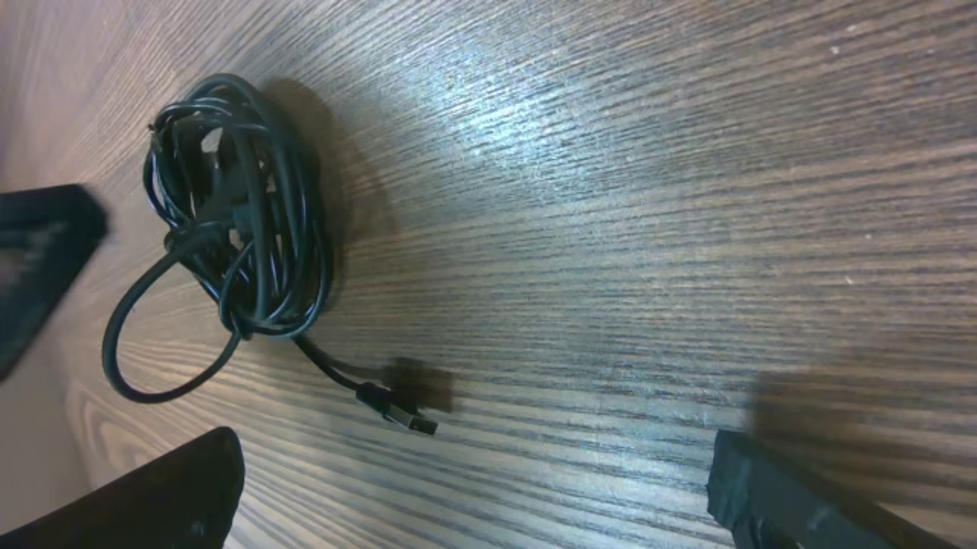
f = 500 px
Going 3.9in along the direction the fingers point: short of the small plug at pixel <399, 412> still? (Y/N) N
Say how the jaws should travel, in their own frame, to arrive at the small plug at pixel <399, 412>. 2.9cm left, then 4.2cm down, then 6.2cm forward
